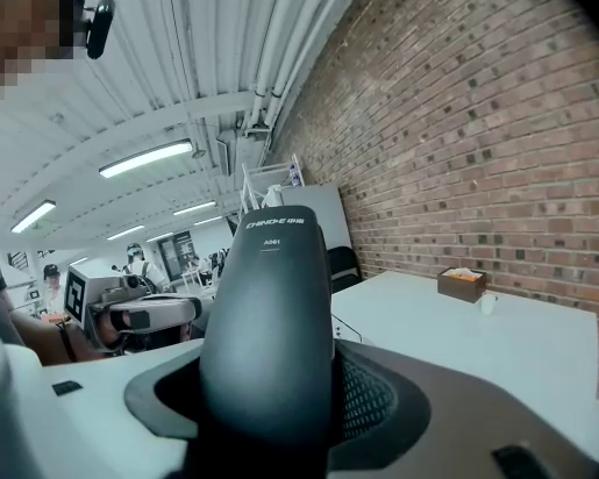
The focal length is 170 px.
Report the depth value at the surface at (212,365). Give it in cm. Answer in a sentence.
The camera is separated from the surface at (212,365) by 5.9 cm.

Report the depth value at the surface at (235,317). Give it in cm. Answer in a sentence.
The camera is separated from the surface at (235,317) by 7.2 cm.

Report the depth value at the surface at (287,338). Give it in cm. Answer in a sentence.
The camera is separated from the surface at (287,338) by 7.0 cm.

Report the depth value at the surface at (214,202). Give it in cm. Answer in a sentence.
The camera is separated from the surface at (214,202) by 391.5 cm.

